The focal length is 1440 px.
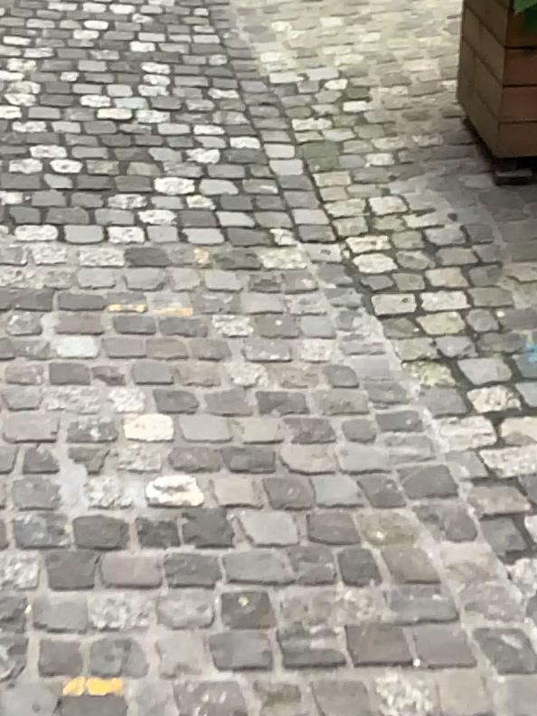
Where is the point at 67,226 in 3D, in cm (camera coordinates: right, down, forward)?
(-48, -32, 344)

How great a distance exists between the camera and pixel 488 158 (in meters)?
3.75

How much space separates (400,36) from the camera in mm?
4796

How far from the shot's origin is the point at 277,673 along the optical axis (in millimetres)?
2119

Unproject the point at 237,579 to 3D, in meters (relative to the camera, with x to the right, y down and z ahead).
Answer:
(-0.05, 0.35, 2.30)

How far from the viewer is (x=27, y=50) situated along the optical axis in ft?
14.9

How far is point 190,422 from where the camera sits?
270cm

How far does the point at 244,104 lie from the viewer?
4.23 meters

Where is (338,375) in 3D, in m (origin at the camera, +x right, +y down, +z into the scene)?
(0.14, 0.03, 2.90)

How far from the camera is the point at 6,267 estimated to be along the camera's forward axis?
10.6ft

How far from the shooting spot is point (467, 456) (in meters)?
2.67

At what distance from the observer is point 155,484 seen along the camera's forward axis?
8.26 ft
